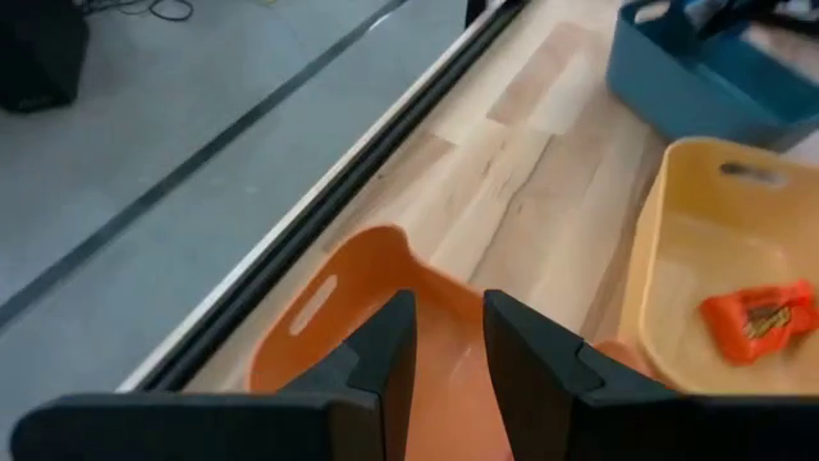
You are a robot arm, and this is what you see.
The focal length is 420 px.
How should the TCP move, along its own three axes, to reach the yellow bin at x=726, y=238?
Right 26.0 cm, down 6.9 cm, forward 23.8 cm

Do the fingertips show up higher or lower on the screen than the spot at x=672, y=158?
Lower

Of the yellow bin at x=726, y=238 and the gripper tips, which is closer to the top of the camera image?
The yellow bin at x=726, y=238

